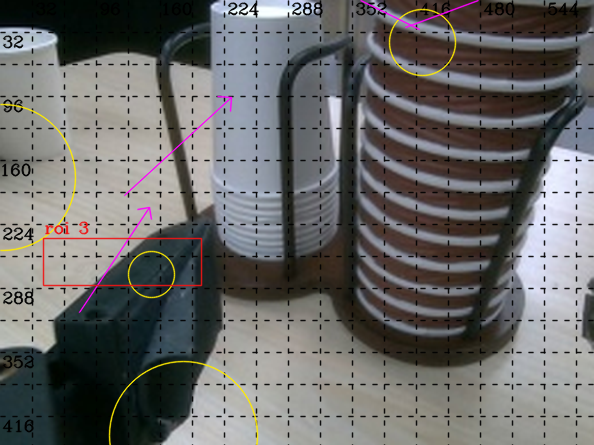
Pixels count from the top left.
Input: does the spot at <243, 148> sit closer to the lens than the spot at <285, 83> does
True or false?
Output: False
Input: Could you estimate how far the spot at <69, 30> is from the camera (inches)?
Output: 57.6 inches
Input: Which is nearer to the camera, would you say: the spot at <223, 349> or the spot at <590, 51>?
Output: The spot at <223, 349>
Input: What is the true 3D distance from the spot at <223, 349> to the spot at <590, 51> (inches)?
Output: 59.9 inches
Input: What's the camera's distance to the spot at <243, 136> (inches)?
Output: 10.1 inches
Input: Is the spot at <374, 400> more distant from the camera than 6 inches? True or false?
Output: True
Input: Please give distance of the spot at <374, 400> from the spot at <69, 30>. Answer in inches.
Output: 60.3 inches
